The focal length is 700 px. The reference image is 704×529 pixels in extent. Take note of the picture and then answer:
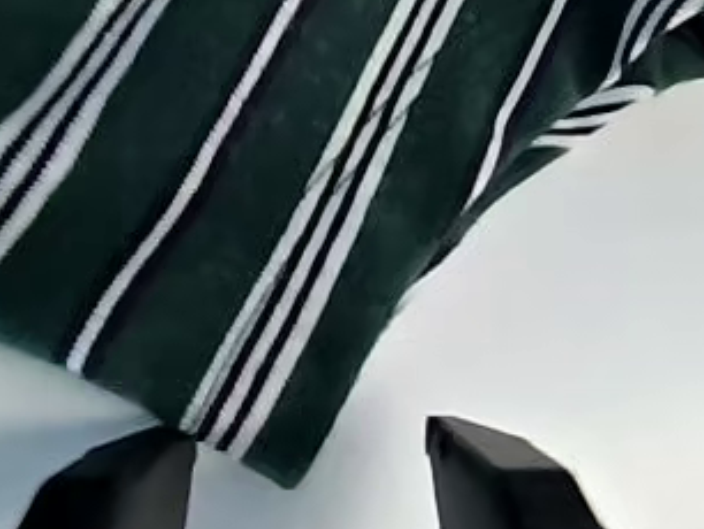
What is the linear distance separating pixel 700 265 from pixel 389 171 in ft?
0.234

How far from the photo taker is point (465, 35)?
0.126m

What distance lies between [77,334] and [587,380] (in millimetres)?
89

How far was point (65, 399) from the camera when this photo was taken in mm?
97

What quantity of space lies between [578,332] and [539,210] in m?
0.024

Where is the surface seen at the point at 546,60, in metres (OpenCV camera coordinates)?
(0.034, -0.035, 0.130)

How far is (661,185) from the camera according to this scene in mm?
143

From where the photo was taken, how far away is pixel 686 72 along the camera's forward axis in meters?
0.140

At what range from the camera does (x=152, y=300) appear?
0.328 ft

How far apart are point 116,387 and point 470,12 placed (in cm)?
8.6

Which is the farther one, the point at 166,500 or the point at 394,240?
the point at 394,240

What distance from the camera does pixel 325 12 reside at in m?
0.118

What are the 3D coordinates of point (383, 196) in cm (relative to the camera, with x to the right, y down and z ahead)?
(0.5, -1.1, 11.5)

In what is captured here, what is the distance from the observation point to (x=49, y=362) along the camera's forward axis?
3.80 inches

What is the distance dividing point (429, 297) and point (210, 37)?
0.053 metres

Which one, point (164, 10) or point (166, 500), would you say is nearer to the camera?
point (166, 500)

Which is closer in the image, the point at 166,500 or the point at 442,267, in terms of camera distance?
the point at 166,500

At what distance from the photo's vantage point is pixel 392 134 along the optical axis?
118 millimetres

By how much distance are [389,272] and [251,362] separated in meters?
0.027

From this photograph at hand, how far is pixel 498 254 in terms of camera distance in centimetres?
12.6

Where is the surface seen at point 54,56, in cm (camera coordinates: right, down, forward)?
(-4.2, -2.9, 10.2)
